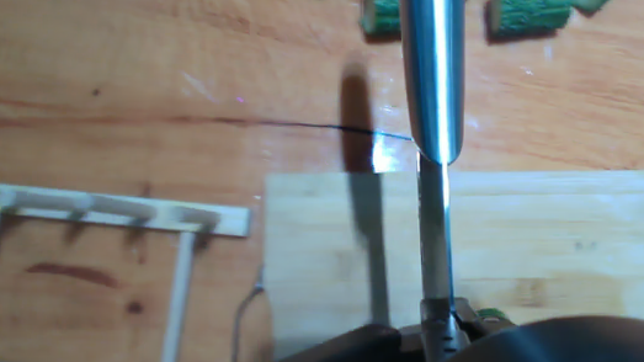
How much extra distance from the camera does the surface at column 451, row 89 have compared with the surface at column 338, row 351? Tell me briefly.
Around 0.063 m deeper.
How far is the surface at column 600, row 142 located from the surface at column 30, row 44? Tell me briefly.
Straight line: 0.419 m.
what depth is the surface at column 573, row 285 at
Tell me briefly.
It's roughly 0.366 m from the lens.
